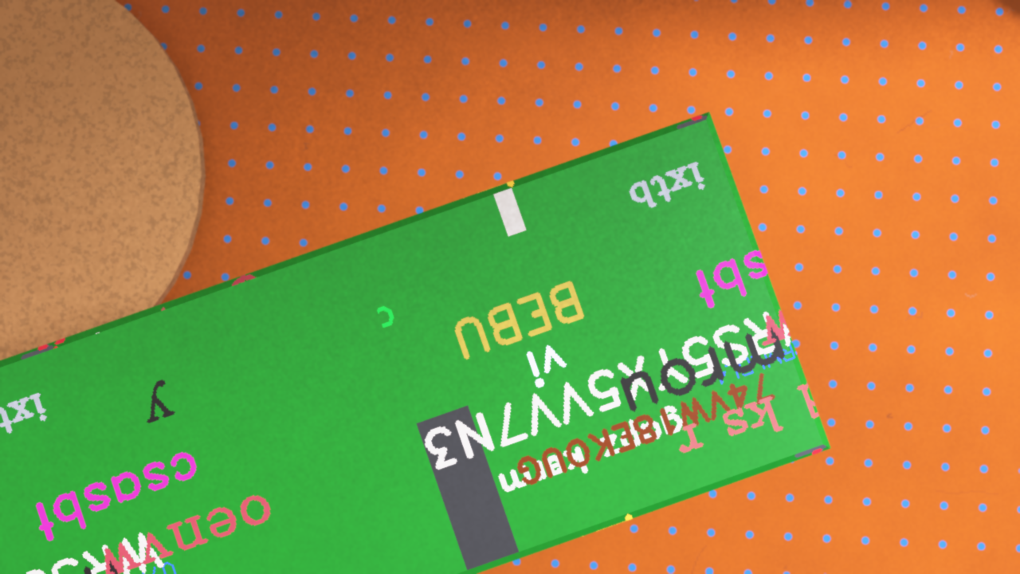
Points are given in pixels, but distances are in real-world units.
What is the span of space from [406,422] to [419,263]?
17 mm

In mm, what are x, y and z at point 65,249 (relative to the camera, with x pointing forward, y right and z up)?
(293, -102, 8)

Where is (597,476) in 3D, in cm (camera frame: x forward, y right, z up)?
(13.4, 0.9, -2.0)

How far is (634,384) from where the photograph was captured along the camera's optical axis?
0.134 meters

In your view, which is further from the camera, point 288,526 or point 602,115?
point 602,115

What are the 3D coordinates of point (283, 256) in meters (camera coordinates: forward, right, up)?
(0.297, -0.053, 0.007)

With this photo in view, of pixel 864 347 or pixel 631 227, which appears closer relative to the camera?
pixel 631 227

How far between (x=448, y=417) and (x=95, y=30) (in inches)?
7.79

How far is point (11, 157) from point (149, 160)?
0.104 feet

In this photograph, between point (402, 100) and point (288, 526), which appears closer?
point (288, 526)

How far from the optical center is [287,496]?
13.4 centimetres

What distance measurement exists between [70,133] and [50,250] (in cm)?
2.7

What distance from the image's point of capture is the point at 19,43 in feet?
0.969

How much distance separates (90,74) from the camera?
0.295m

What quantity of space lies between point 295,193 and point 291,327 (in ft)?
0.548

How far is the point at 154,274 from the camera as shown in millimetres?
293

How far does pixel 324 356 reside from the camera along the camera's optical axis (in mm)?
135

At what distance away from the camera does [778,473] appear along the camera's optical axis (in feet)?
0.965

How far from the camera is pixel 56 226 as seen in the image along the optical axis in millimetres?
293

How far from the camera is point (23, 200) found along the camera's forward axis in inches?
11.56

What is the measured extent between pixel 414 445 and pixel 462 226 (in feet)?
0.077
